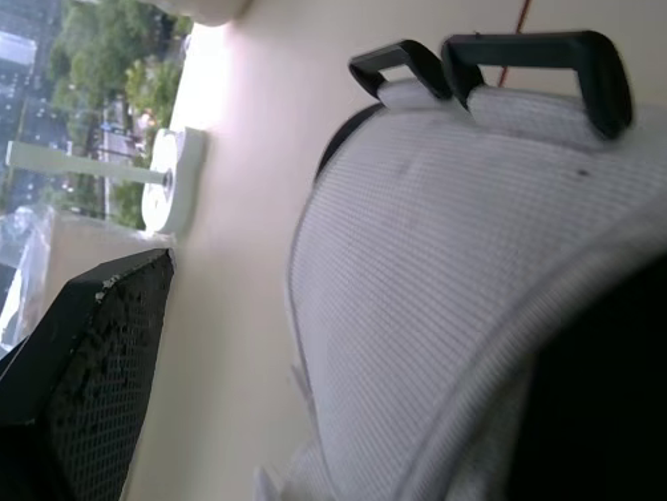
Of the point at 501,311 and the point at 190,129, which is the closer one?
the point at 501,311

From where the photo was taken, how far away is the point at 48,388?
5.7 centimetres

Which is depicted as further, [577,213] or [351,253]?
[351,253]

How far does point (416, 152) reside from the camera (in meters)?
0.111

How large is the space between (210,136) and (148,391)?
1.318 feet

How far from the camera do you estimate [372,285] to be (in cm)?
10.8

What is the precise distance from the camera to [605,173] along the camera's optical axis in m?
0.078

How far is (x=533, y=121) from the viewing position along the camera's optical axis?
0.089 m

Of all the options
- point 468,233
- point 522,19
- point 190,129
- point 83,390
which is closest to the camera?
point 83,390

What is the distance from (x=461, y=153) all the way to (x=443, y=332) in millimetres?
36

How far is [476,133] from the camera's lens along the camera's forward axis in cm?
10.2

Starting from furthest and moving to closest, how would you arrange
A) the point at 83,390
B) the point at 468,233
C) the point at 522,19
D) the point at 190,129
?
the point at 190,129 > the point at 522,19 > the point at 468,233 > the point at 83,390

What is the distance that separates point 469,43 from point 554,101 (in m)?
0.020

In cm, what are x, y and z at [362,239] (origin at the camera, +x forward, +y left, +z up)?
(11.6, -0.6, 0.2)

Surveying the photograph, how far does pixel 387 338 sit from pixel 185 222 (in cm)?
41.8

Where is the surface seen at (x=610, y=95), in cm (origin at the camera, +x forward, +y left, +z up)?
(7.5, -3.9, 2.2)

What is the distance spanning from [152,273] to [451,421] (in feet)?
0.176

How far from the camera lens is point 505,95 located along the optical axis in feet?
0.308

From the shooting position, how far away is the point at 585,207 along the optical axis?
0.250 feet

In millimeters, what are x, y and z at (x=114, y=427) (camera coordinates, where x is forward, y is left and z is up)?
(74, 31, -25)

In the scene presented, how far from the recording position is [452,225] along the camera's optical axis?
92 millimetres

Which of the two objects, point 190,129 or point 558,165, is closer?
point 558,165
